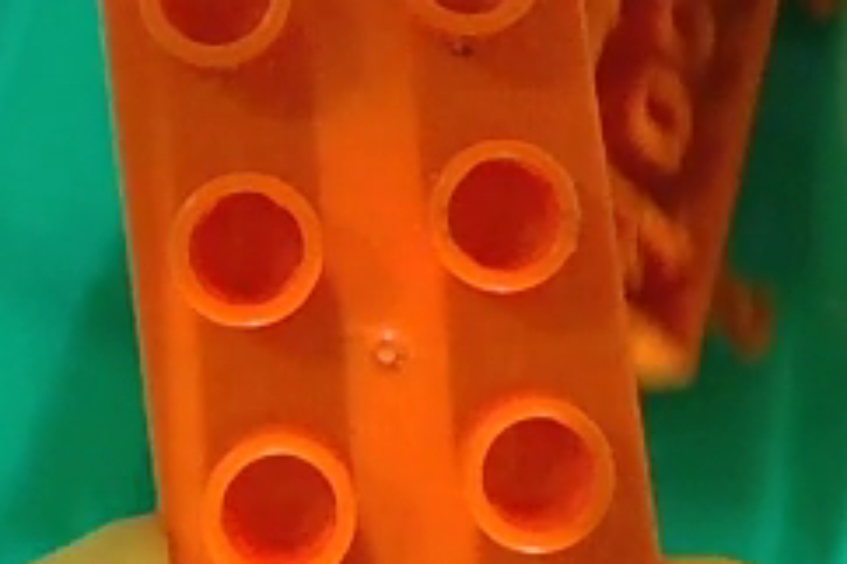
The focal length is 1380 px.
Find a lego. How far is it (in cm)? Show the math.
Position in the image: (376, 292)
Opposite edges: (149, 393), (621, 335)
Size in the image = sqrt((621 - 149)**2 + (393 - 335)**2) = 476 px
Actual size ~ 2.9 cm
Distance from the camera = focal length * actual size / size in the image = 1380 * 2.9 / 476 = 8.4 cm
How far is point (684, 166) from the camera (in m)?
0.188
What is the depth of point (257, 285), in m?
0.083
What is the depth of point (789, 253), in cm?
21.6
